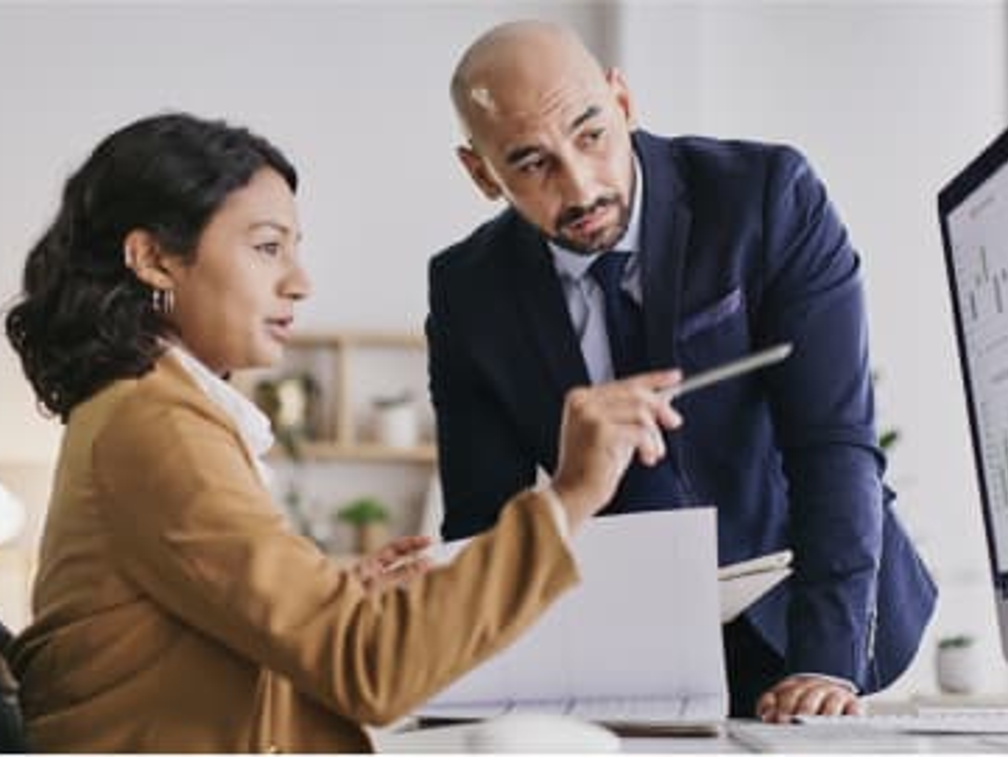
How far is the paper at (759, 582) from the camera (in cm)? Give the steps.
Edge pixels: (719, 593), (791, 572)
Actual size ~ 7.1 cm
Size in the image = sqrt((791 - 719)**2 + (593 - 572)**2) = 75 px
Focal length ~ 1900 px
Depth = focal length * actual size / size in the image = 1900 * 7.1 / 75 = 179.9 cm
